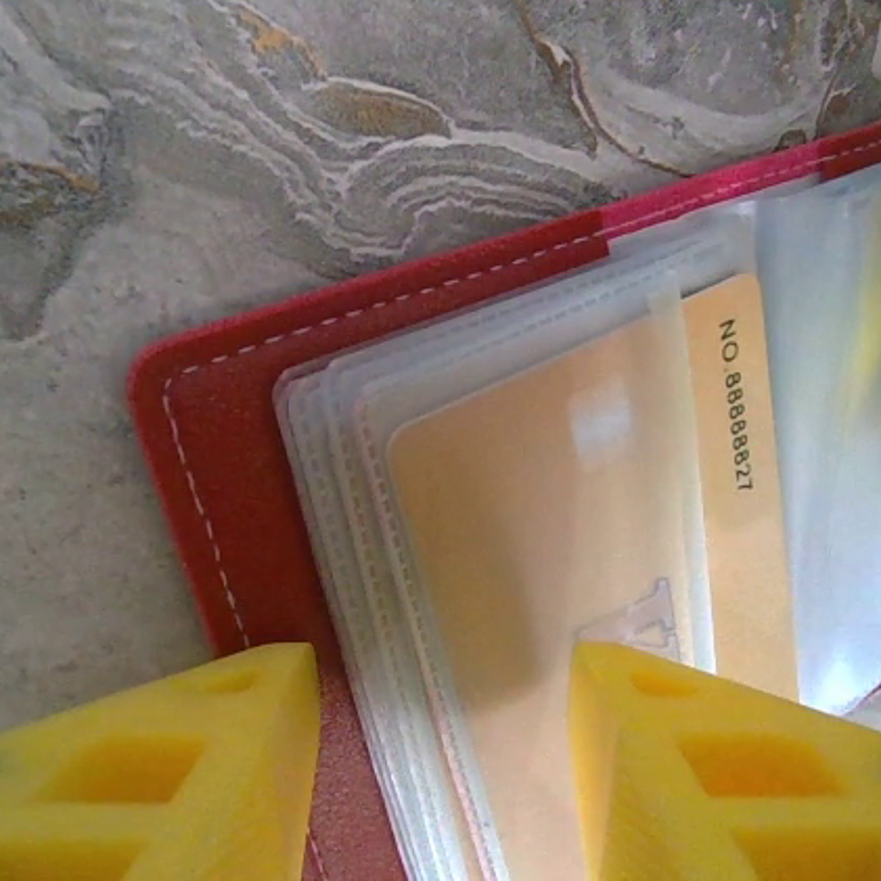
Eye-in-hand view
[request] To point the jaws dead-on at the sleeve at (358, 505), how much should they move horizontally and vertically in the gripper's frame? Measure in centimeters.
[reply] Left 0.9 cm; up 2.0 cm.
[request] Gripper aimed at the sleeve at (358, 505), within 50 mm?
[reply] Yes.
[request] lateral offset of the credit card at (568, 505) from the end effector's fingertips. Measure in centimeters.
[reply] Right 1.5 cm.
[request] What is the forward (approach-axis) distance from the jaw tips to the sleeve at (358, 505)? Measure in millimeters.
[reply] 7 mm.
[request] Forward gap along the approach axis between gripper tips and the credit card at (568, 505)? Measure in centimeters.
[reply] 1.5 cm.
